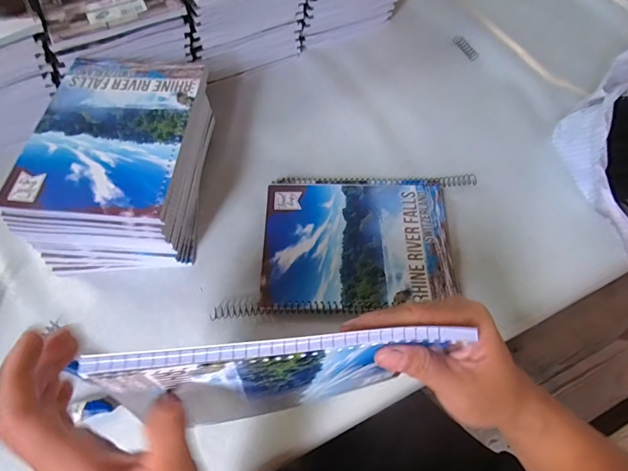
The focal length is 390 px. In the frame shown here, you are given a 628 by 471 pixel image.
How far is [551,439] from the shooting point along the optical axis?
9.62 inches

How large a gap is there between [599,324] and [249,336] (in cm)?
101.5

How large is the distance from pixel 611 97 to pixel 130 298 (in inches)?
21.79

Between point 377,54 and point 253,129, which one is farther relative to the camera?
point 377,54

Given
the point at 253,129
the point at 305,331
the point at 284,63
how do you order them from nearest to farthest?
1. the point at 305,331
2. the point at 253,129
3. the point at 284,63

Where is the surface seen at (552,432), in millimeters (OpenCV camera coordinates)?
(148, 123, 244)

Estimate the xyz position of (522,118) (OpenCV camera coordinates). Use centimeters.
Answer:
(27.6, -15.5, 51.9)

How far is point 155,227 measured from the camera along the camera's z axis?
0.354 meters

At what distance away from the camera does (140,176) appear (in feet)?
1.168

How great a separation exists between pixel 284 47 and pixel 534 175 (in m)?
0.376

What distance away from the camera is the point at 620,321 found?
3.334 ft

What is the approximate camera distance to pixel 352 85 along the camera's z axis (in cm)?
55.8

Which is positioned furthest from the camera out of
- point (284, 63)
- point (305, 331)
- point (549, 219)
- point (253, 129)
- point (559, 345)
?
point (559, 345)

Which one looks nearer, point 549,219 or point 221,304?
point 221,304

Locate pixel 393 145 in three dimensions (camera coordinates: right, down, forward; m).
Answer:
(0.102, -0.116, 0.504)

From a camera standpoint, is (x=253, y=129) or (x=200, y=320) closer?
(x=200, y=320)

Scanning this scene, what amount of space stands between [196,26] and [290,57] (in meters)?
0.146

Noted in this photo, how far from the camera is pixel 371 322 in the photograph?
8.25 inches

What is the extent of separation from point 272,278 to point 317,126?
22.6 centimetres

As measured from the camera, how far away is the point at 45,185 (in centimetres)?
35.2

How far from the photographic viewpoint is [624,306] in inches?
40.22

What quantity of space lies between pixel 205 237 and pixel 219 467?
22.5cm

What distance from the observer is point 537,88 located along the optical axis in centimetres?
54.3
